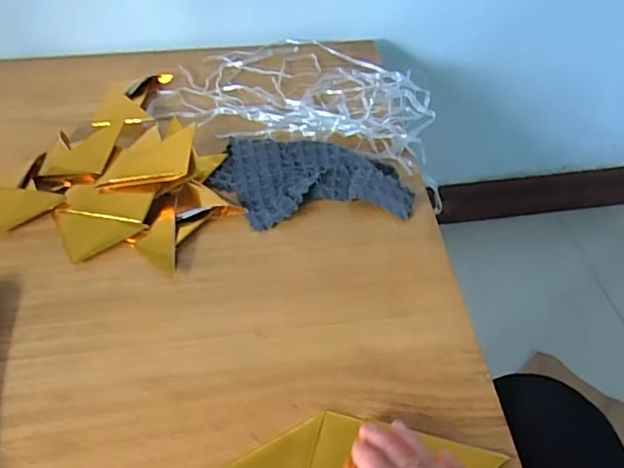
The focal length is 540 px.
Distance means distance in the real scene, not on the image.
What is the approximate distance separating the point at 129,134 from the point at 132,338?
266 mm

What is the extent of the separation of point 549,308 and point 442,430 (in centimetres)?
77.3

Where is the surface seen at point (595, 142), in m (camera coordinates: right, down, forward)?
(0.536, -0.172, 1.020)

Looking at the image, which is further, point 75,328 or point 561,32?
point 561,32

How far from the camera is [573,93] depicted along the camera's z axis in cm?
93.4

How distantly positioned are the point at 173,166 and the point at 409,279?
0.25 meters

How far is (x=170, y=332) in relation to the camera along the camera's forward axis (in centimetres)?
46.2

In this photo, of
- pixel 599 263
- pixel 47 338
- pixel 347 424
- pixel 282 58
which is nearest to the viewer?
pixel 347 424

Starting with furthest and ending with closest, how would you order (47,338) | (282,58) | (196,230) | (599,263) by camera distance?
1. (599,263)
2. (282,58)
3. (196,230)
4. (47,338)

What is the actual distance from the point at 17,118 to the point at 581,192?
3.437 feet

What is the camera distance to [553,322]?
107.4cm

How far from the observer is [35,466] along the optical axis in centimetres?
39.1

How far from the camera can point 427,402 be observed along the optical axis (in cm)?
42.3

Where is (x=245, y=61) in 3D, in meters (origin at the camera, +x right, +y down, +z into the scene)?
(-0.088, -0.226, 0.709)

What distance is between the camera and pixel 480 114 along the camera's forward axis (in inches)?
38.26

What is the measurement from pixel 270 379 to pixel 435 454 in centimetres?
13.7

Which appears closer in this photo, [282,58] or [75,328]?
[75,328]

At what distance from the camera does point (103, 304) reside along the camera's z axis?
47.8 cm

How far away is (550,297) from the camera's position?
1.08m

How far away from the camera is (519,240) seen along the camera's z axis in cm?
112.3

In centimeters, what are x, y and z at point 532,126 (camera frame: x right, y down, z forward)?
(39.9, -19.5, 97.9)

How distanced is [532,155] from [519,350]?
39.1 cm

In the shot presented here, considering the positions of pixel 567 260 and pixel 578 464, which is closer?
pixel 578 464
